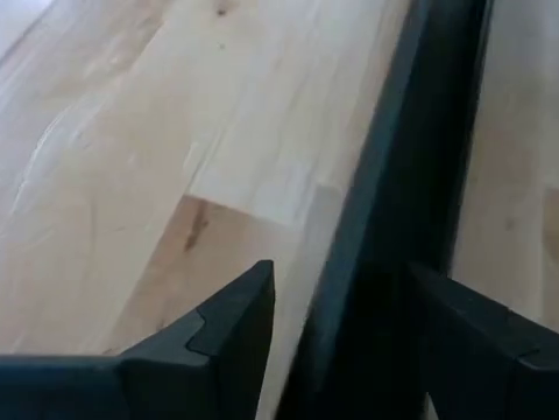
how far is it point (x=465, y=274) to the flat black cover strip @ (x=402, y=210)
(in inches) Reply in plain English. It's about 1.2 inches.
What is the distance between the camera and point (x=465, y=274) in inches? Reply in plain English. Around 5.0 inches.
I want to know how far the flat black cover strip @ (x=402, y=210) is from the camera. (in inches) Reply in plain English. The depth is 5.3 inches.
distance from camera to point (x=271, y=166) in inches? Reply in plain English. It's 5.6 inches away.
